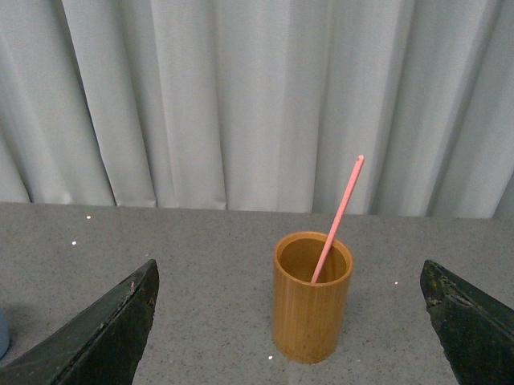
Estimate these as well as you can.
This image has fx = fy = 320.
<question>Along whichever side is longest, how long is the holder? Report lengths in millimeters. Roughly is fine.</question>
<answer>148 millimetres.</answer>
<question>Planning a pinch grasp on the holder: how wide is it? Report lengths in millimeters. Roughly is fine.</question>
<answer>73 millimetres.</answer>
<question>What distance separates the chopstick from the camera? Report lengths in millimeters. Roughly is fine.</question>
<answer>345 millimetres.</answer>
